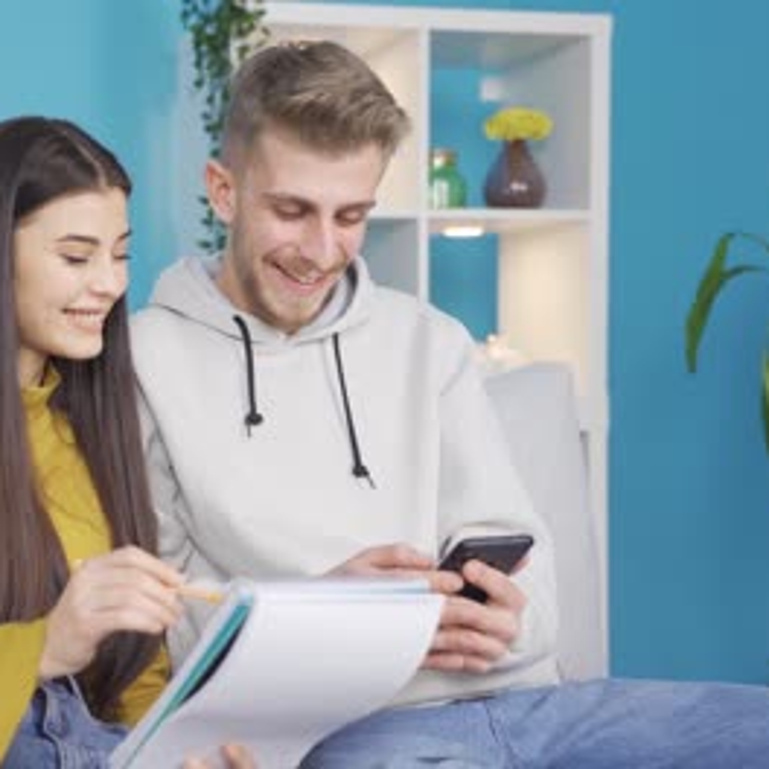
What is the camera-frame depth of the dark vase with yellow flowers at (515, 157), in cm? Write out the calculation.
Edges: (517, 105), (517, 207)
Actual size parallel to the image plane: about 21.1 cm
Size in pixels = 207 - 105 = 102 px
Focal length: about 1680 px
Distance from the camera = focal length * actual size / size in pixels = 1680 * 21.1 / 102 = 347.5 cm
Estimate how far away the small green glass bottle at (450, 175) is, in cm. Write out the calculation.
Edges: (448, 147), (448, 208)
Actual size parallel to the image plane: about 12.6 cm
Size in pixels = 208 - 147 = 61 px
Distance from the camera = focal length * actual size / size in pixels = 1680 * 12.6 / 61 = 347.0 cm
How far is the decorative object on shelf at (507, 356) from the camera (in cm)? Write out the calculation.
Edges: (480, 358), (530, 358)
Actual size parallel to the image plane: about 10.1 cm
Size in pixels = 530 - 480 = 50 px
Distance from the camera = focal length * actual size / size in pixels = 1680 * 10.1 / 50 = 339.4 cm
